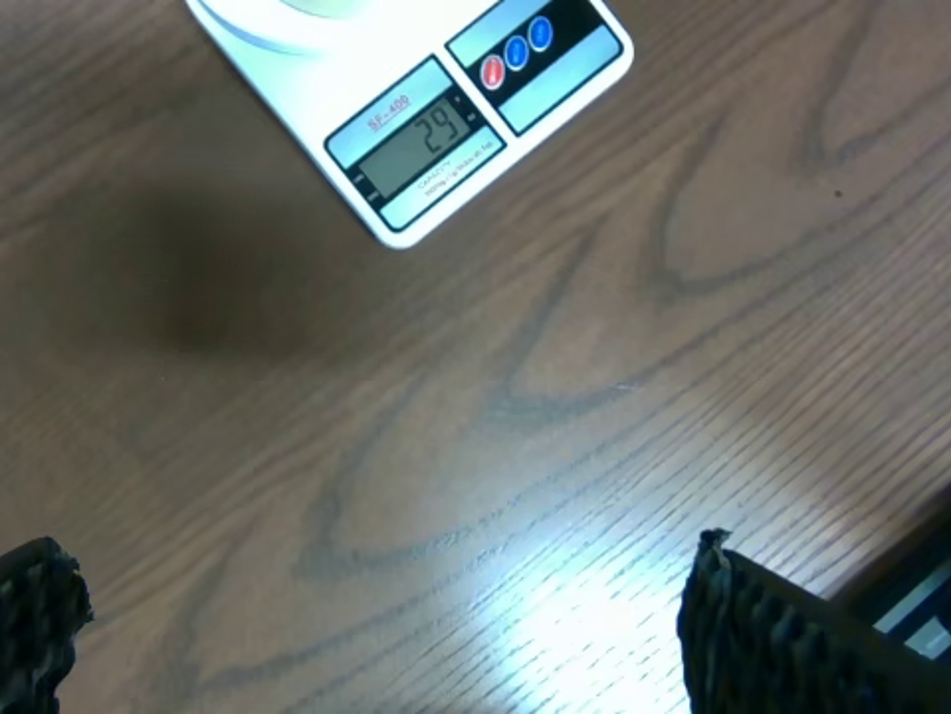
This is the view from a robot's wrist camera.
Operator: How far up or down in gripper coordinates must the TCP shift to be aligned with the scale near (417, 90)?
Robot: The up/down offset of the scale near (417, 90) from the tool axis, in the tool frame, is 5.2 centimeters up.
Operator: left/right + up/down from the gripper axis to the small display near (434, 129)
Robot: Move the gripper 2.3 centimeters right and 3.6 centimeters up.
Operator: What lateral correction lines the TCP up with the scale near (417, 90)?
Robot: 1.5 centimeters right, more or less.
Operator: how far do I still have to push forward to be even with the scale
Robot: 25.1 centimeters from the fingertips.
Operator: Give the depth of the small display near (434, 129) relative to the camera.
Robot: It's roughly 29.8 centimeters from the lens.
